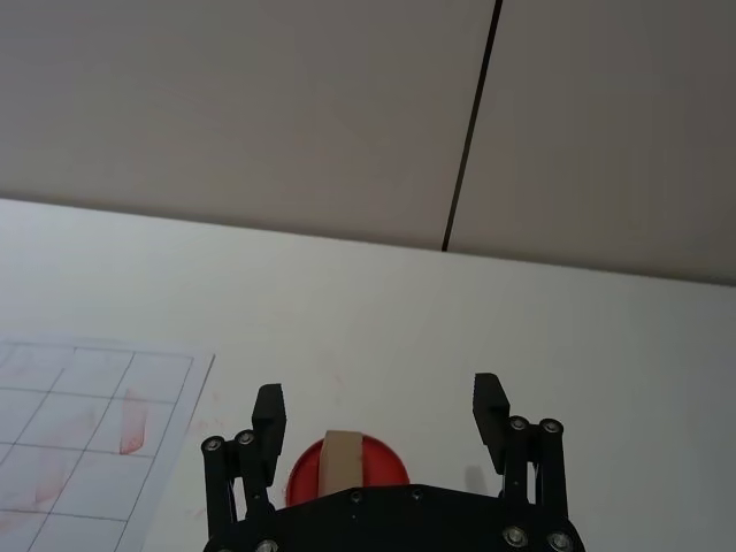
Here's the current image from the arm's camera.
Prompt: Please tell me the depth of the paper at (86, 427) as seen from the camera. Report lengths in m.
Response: 0.281

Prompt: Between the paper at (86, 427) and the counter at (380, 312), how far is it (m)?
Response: 0.212

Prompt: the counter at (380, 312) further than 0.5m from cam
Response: No

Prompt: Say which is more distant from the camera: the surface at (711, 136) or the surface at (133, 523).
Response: surface at (711, 136)

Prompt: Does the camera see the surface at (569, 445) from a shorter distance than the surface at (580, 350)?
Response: Yes

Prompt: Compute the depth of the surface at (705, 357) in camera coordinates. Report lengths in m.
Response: 0.362

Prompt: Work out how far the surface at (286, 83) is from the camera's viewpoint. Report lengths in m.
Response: 0.343

